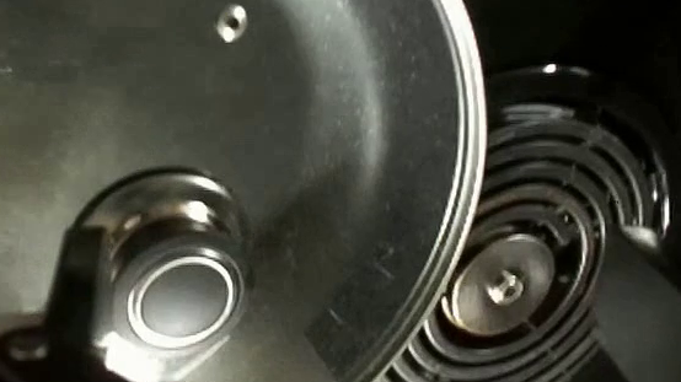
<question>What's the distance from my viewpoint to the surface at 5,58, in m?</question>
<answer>I'd estimate 0.315 metres.</answer>
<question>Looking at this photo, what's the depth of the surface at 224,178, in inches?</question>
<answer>Approximately 15.1 inches.</answer>
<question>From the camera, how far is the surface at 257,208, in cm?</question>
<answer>It's about 39.3 centimetres away.</answer>
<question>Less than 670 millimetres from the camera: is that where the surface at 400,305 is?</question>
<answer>Yes.</answer>
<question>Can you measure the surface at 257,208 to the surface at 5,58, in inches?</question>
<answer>It comes to 5.1 inches.</answer>
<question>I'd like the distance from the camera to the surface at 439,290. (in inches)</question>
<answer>Looks like 15.0 inches.</answer>
